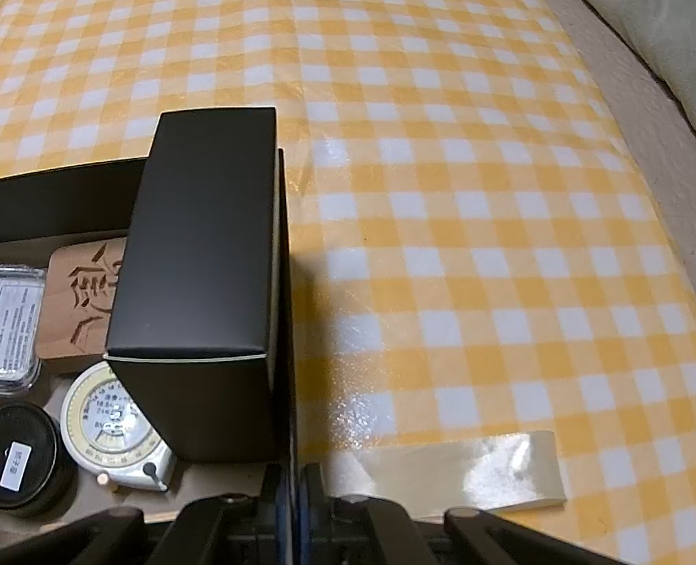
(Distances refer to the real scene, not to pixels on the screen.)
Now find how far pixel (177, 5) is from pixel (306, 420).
362 mm
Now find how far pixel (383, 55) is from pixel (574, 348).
243 mm
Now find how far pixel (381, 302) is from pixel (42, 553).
200 mm
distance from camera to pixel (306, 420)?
210 mm
